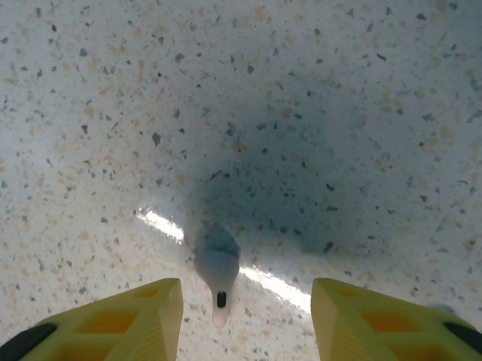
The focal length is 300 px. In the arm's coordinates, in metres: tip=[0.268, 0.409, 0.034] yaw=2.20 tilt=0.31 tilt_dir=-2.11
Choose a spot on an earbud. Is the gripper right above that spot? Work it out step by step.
Earbud: pixel (217, 271)
Where the gripper would land: (252, 266)
Error right in the image ≈ -0.012 m
Error up in the image ≈ 0.001 m
Image right, in the arm's axes = (cos(yaw), sin(yaw)) = (cos(2.20), sin(2.20)) = (-0.589, 0.808)
Image up, in the arm's axes = (-sin(yaw), cos(yaw)) = (-0.808, -0.589)
Move = error right × image right + error up × image up = -0.012 × (-0.589, 0.808) + 0.001 × (-0.808, -0.589) = (0.006, -0.010) m
New position = tip + move = (0.268, 0.409) + (0.006, -0.010) = (0.274, 0.399) m
Length of the move = √(0.006² + (-0.010)²) = 0.012 m
Lined up (within 0.02 m)? 0.012 < 0.02, so yes
